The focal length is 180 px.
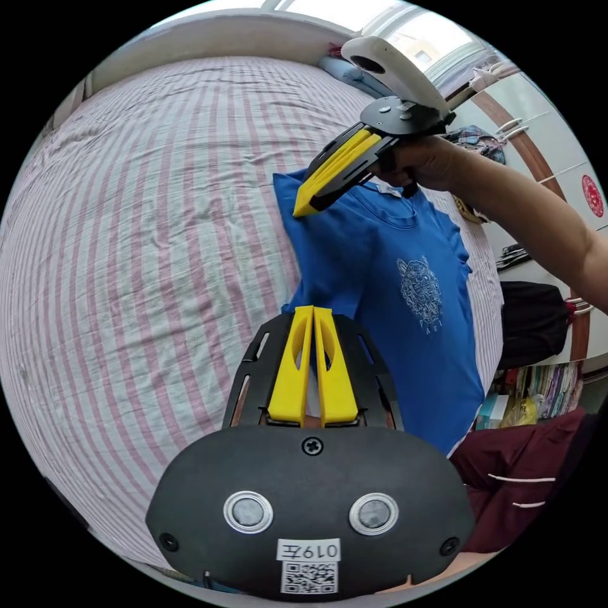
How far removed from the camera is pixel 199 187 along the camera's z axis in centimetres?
22.7

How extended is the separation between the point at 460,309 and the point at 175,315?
711 mm

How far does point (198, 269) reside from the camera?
0.214 meters

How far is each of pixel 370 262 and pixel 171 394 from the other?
37.8 cm

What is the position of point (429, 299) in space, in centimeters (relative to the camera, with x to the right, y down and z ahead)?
(29.5, -2.0, 36.5)

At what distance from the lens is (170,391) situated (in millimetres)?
175

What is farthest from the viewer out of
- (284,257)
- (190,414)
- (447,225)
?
(447,225)

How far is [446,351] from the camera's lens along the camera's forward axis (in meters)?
0.372

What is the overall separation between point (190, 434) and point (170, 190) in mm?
373

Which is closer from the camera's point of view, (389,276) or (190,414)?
(190,414)

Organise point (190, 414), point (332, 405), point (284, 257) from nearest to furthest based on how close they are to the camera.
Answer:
point (332, 405)
point (190, 414)
point (284, 257)

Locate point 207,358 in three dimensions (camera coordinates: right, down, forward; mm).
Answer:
(-129, 66, 205)

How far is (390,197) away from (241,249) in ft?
1.304

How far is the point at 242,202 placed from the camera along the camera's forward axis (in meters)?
0.256

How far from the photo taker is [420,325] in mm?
337

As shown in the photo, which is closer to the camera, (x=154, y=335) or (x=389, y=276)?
(x=154, y=335)

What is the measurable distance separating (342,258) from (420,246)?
0.903ft

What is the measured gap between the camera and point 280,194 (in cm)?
27.1

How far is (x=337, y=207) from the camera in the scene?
0.975ft

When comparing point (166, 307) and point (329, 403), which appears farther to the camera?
point (166, 307)

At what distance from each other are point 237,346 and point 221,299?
0.065 metres

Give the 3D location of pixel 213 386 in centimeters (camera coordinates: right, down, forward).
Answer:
(-12.2, 10.2, 20.0)

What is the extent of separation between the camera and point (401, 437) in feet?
0.153
